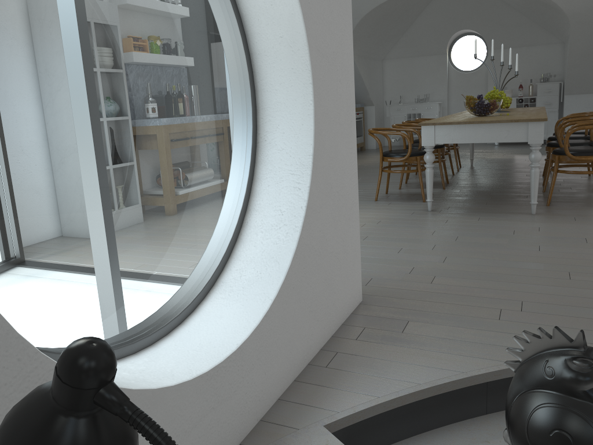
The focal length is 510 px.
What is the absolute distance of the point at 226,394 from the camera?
1.51 m

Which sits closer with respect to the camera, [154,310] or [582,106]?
[582,106]

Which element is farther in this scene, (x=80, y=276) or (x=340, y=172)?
(x=80, y=276)

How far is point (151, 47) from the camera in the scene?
113 ft

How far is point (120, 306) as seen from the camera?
17281 millimetres

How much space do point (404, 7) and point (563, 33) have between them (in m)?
2.76

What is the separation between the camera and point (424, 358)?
6.67 feet

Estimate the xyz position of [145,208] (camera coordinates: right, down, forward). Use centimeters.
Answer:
(-1055, 8, 3576)

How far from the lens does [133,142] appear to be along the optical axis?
35.1 meters

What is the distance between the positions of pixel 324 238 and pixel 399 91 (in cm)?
970

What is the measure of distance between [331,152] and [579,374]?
125 cm

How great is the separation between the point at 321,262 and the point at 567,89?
345 inches

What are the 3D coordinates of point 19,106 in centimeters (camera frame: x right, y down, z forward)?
(-988, -360, 1834)

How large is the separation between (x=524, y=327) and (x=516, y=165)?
554 centimetres

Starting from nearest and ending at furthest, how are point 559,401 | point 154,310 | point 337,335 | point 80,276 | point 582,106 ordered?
point 559,401 < point 337,335 < point 582,106 < point 80,276 < point 154,310

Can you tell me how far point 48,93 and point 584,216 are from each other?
18.8m

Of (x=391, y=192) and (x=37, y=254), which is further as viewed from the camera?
(x=37, y=254)

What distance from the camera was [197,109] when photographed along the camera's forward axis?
35.3m

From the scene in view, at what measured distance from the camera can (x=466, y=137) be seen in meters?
4.37

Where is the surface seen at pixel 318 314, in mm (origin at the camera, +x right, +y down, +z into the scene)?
(93, 448, 2134)

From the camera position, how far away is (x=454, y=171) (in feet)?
23.1

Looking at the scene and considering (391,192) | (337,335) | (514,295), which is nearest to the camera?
(337,335)

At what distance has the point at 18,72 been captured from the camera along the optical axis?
1815 cm
